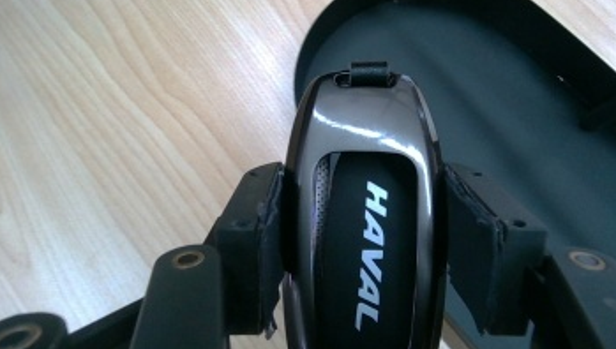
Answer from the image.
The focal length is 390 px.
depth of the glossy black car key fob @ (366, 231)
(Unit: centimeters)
8.7
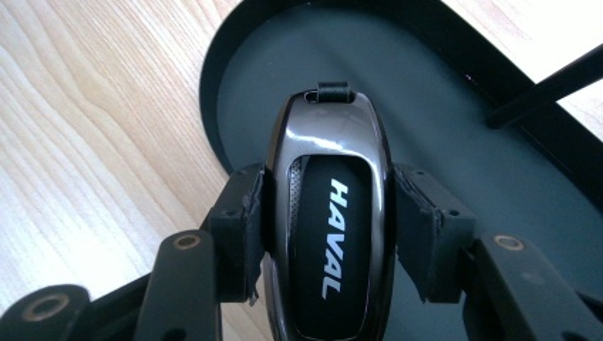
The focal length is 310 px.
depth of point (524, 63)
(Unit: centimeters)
19.7
